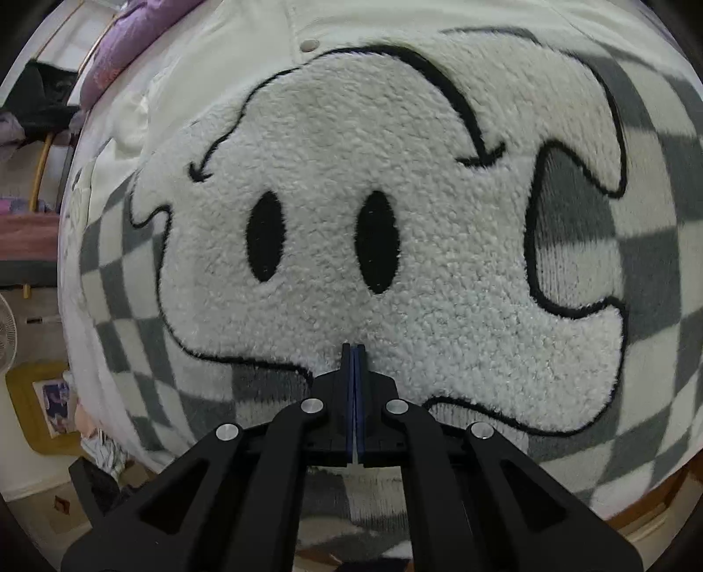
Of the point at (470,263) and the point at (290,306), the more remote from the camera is the point at (290,306).
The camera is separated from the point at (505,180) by 3.4 in.
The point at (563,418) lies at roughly 3.5 in from the camera.
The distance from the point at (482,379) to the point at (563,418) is 2.0 in.
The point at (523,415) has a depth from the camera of 3.7 in.
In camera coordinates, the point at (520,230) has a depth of 3.5 in.
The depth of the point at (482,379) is 3.9 in.
